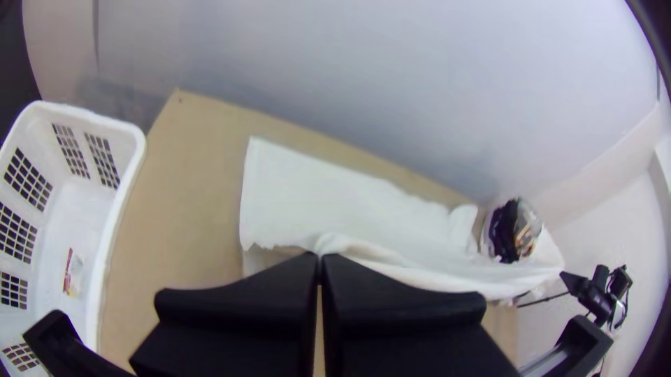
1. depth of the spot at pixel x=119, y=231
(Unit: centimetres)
around 25.7 cm
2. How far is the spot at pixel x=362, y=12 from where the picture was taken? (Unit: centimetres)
around 36.9 cm
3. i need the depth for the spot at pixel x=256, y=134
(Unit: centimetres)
around 44.1 cm
